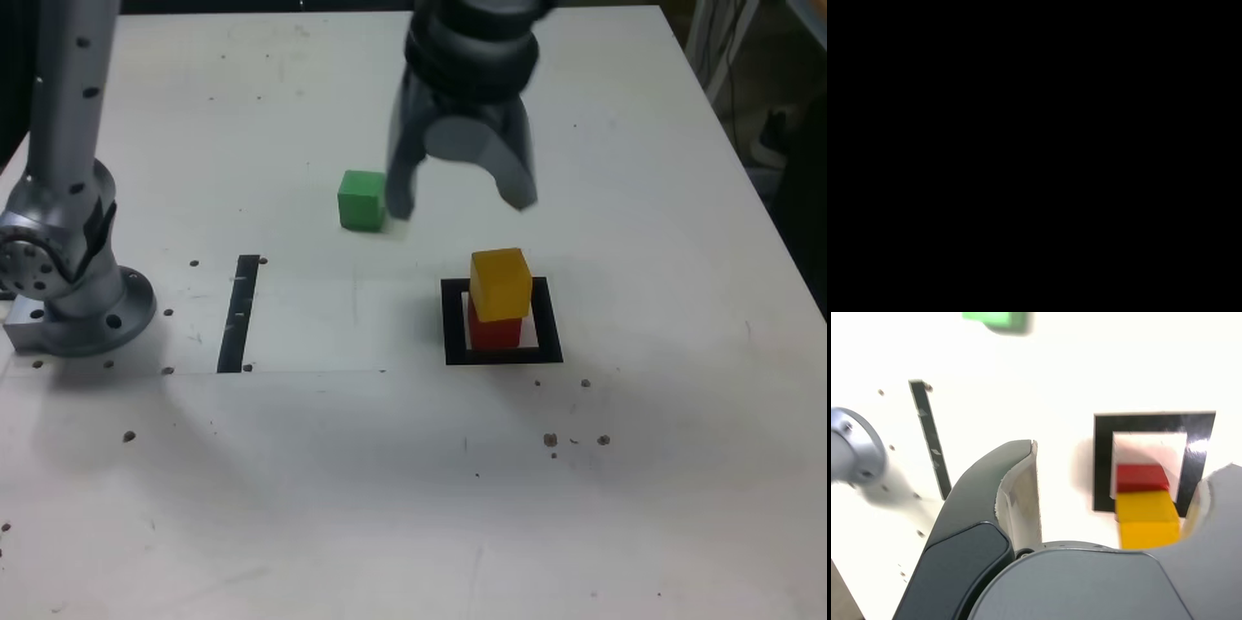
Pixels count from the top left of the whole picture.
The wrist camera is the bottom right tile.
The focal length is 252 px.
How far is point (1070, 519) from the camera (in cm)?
28.5
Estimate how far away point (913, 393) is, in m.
0.269
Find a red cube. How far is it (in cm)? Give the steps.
Pixel: (1141, 476)
Edges: (1116, 478), (1167, 478)
Size in the image = 1167 - 1116 = 51 px
True size ~ 4.2 cm
Depth = focal length * true size / size in the image = 252 * 4.2 / 51 = 20.8 cm
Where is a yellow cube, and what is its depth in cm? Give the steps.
Pixel: (1149, 518)
Edges: (1119, 521), (1178, 516)
Size in the image = sqrt((1178 - 1119)**2 + (521 - 516)**2) = 59 px
True size ~ 3.9 cm
Depth = focal length * true size / size in the image = 252 * 3.9 / 59 = 16.7 cm
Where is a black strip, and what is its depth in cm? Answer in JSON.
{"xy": [931, 447], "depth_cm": 29.3}
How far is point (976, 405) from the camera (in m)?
0.256
